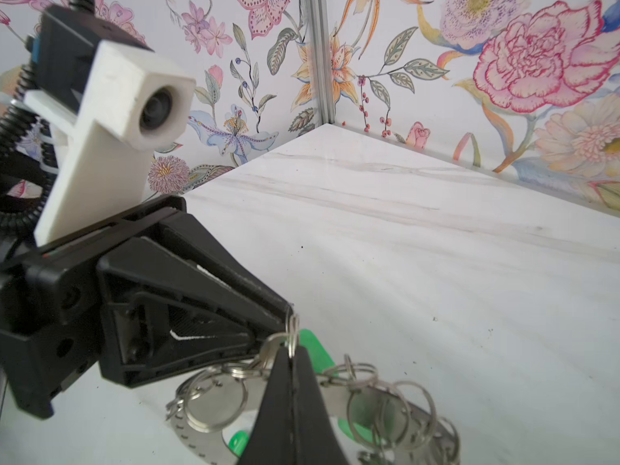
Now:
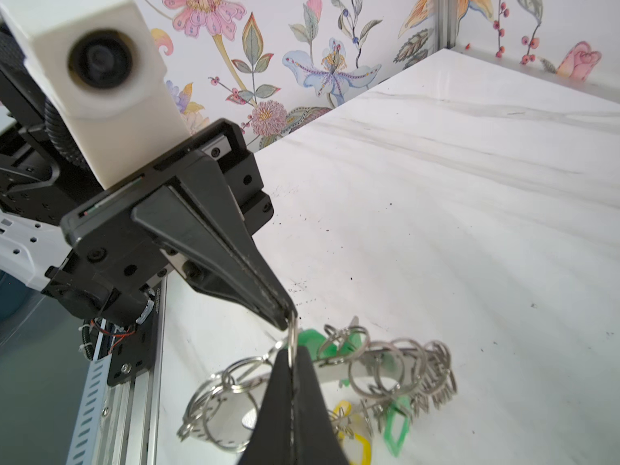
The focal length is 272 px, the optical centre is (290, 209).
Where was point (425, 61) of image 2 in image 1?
[313, 131]
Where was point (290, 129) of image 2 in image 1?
[192, 186]
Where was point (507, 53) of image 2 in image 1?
[371, 129]
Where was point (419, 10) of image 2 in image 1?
[305, 93]
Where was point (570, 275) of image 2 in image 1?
[452, 287]
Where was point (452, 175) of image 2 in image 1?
[350, 217]
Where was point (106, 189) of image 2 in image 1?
moved
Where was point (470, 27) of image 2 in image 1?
[344, 109]
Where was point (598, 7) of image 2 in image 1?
[422, 100]
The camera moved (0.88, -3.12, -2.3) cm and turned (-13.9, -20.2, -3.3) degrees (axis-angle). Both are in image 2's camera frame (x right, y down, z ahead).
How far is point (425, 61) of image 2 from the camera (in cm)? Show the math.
In image 1: (313, 131)
Lens distortion: small, but non-square pixels can throw off triangulation
Depth: about 60.7 cm
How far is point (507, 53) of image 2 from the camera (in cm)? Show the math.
In image 1: (371, 129)
Lens distortion: small, but non-square pixels can throw off triangulation
Depth: about 53.1 cm
